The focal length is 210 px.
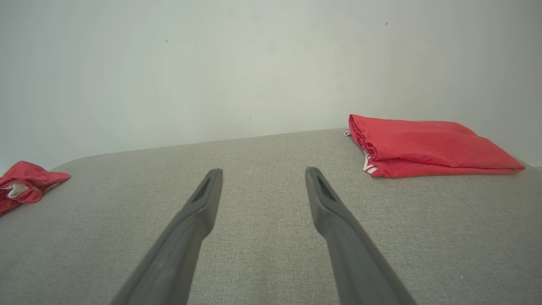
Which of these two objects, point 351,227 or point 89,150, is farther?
point 89,150

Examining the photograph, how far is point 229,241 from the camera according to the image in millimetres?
239

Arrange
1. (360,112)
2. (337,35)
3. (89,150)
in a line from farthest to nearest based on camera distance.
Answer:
(89,150) > (360,112) > (337,35)

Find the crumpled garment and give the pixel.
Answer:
(25, 184)

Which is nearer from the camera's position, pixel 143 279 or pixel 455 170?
pixel 143 279

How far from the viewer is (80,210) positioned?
32.5 cm

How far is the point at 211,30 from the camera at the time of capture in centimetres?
53.1

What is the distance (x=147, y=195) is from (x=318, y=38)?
0.528 metres

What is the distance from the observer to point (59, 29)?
21.77 inches

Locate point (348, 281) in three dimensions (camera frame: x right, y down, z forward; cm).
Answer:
(2.4, 3.5, 6.2)

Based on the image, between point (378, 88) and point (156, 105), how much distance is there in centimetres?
66.3

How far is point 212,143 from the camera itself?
49.3cm

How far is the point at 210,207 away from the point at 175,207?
0.244 meters

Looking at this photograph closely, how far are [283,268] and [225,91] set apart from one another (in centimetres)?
53.6

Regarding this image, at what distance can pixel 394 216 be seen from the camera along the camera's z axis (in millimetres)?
238

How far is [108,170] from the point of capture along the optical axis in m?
0.442

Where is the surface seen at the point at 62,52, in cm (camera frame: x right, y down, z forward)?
(-62.8, -34.6, 58.5)

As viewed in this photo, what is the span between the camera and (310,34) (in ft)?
1.702

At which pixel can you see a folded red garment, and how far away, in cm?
[424, 145], 30.8 cm
